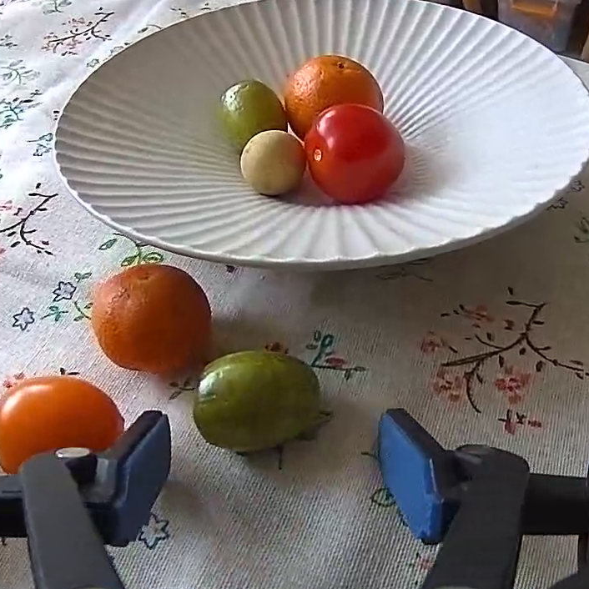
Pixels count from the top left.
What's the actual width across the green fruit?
Maybe 1.4 inches.
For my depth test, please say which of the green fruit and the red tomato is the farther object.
The red tomato, I'd say.
